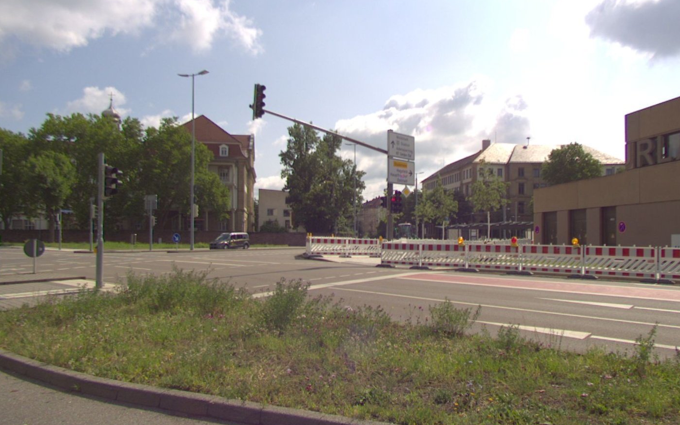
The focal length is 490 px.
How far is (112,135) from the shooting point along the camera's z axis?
71.8m

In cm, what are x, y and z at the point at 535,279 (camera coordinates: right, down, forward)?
(611, 201, 1479)

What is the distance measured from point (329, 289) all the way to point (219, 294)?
4.61 meters

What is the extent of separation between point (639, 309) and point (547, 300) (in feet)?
5.79

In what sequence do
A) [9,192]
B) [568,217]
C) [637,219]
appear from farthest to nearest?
[9,192] > [568,217] > [637,219]

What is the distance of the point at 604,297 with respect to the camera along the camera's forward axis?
10.4m

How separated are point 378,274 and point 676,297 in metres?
8.58

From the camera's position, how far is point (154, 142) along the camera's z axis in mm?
72702

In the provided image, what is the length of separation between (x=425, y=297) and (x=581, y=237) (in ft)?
73.4

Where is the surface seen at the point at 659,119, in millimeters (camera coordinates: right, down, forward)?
(15362, -4327, 22639)

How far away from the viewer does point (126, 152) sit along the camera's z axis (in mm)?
71398

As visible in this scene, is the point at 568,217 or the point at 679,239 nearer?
the point at 679,239

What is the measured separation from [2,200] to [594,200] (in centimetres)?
7607

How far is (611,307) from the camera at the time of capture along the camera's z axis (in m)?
8.94

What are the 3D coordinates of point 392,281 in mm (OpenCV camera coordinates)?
(1524, 1946, 13953)

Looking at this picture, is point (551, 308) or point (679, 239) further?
point (679, 239)

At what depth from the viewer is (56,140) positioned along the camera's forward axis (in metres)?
71.5

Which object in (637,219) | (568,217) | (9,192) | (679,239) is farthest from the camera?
(9,192)

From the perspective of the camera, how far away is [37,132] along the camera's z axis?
71.3 meters

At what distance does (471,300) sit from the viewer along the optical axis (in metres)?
10.2

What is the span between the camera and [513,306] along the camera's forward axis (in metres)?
9.29

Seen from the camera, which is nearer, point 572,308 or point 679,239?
point 572,308

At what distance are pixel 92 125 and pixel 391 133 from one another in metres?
64.8
